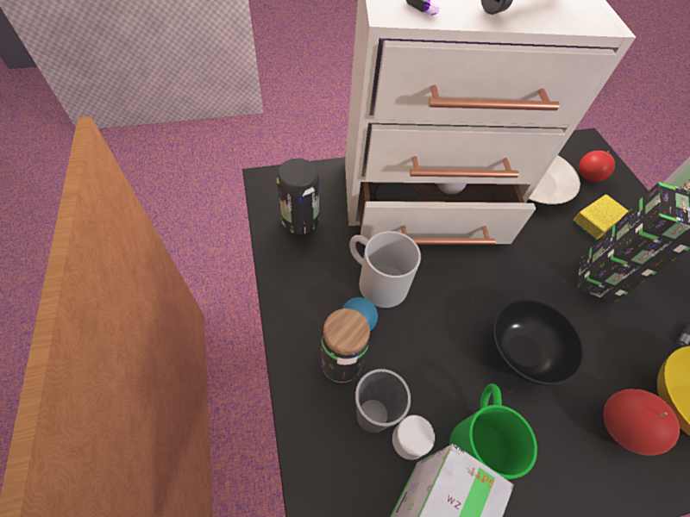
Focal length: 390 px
> depth of the cup seen at 381,400
Tell me briefly.
About 550 mm from the camera.
> What distance separates the jar seen at 298,195 from the camera? Answer in a sentence.
It's 624 mm away.
> depth of the point at 650,447
Answer in a sentence.
It's 496 mm away.
> For this image, determine the depth of the battery seen at 684,337. Tell me briefly.
Approximately 631 mm.
> Next: the point at 680,362 or the point at 488,87, which is closer to the camera? Answer in a sentence.
The point at 488,87 is closer to the camera.
> Has the point at 301,314 got more than 380 mm of space between it and the camera? (yes/no)
yes
> how far away is the cup seen at 381,400 from the jar seen at 298,195
Tell me briefly.
Around 332 mm, point to point.
> Tell me the distance between the battery seen at 684,337 and the point at 650,447. Tell me briefly.
Roughly 237 mm.
